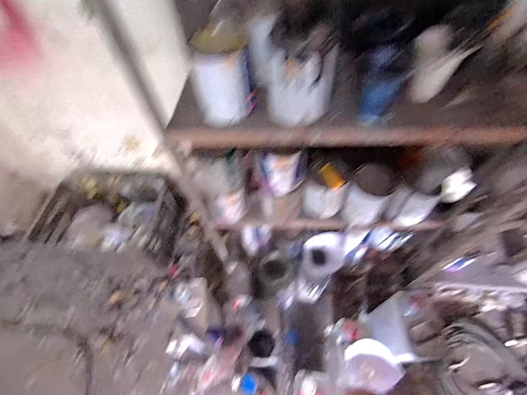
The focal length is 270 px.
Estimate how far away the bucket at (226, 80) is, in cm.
48.0
